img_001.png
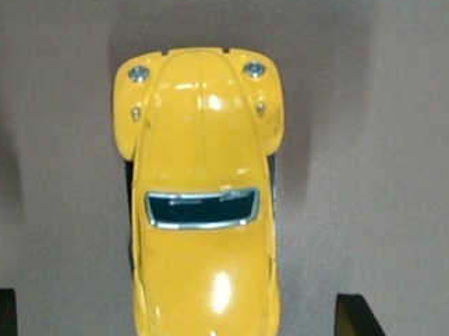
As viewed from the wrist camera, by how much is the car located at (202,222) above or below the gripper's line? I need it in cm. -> 3.7 up
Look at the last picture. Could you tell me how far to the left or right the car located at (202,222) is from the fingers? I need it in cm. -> 0.8 to the right
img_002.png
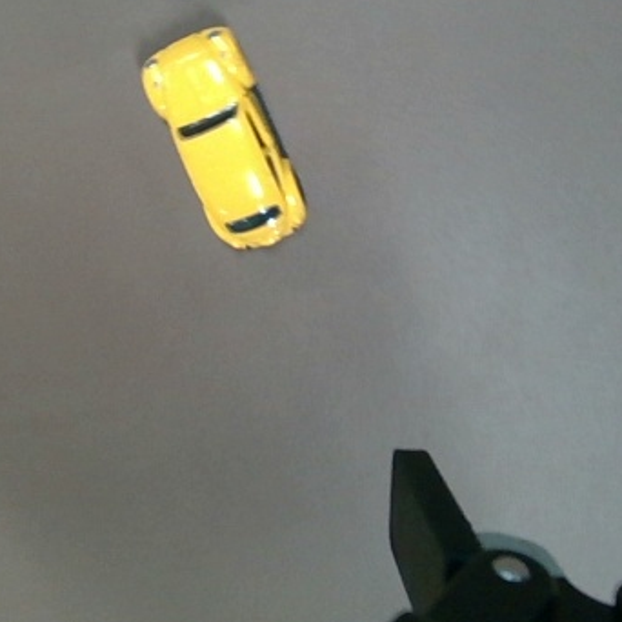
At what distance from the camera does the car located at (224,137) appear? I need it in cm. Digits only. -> 31.6
